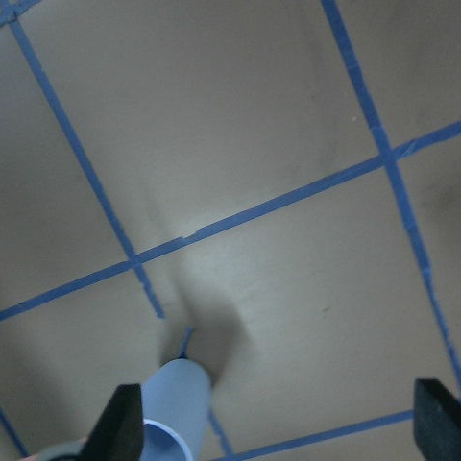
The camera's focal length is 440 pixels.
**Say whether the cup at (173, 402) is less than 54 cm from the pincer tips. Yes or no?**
yes

